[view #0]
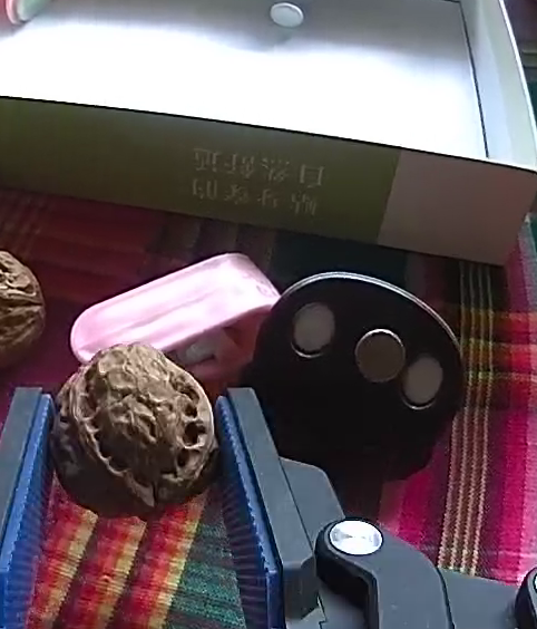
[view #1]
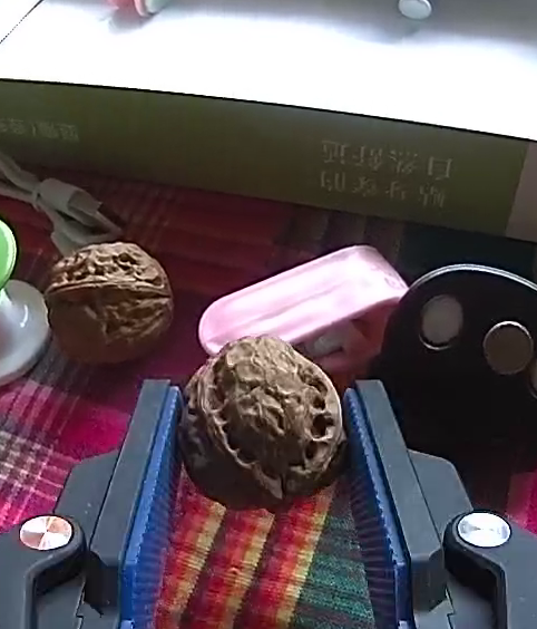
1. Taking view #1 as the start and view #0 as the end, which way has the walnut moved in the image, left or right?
left
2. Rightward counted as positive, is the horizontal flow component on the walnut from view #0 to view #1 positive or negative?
positive
